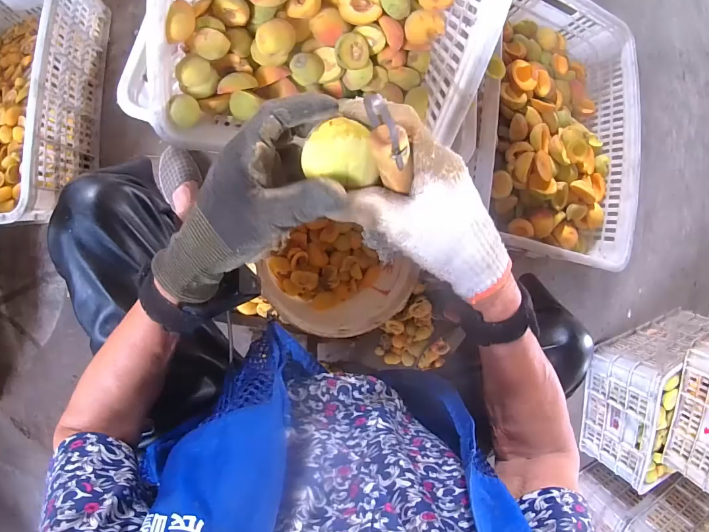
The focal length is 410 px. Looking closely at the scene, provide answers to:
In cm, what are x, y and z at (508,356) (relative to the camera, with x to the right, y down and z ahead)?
(12.4, 7.1, 30.3)

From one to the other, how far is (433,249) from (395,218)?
0.109 ft

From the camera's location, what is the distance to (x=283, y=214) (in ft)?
0.827

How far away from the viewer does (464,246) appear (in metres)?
0.261

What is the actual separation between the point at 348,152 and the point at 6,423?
1.140m

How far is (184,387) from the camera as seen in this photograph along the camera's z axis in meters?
0.382

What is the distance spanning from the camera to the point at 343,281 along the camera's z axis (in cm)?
75.9

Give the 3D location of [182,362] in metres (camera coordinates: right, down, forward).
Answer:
(-0.170, 0.098, 0.373)

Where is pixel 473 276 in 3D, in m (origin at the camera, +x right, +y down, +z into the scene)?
(0.082, 0.007, 0.271)

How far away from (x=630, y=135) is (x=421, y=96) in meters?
0.454

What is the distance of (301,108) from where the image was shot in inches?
9.80

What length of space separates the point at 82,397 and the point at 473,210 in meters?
0.336

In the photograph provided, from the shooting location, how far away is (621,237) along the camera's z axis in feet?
2.105

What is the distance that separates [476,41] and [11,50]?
38.04 inches

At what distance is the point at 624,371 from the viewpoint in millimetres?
823

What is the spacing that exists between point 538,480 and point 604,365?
78.0cm

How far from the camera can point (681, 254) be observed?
0.960 m

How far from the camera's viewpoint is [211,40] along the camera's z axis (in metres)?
0.388
